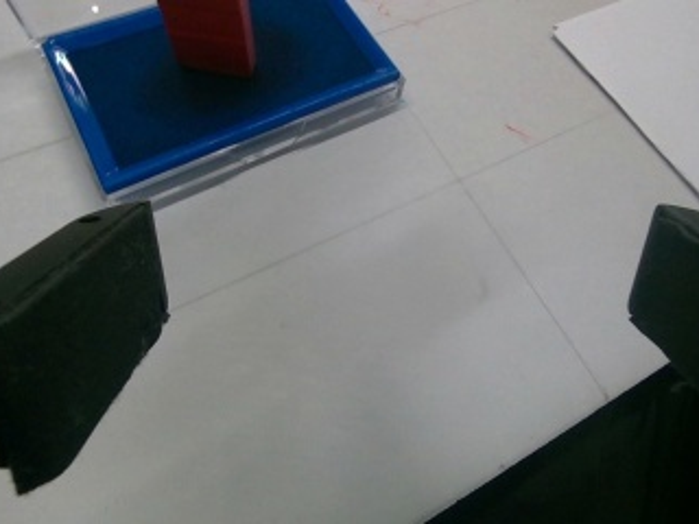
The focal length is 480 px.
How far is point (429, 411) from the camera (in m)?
0.17
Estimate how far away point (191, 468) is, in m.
0.16
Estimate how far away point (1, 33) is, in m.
0.22
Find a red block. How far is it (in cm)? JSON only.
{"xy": [208, 25], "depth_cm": 18.4}
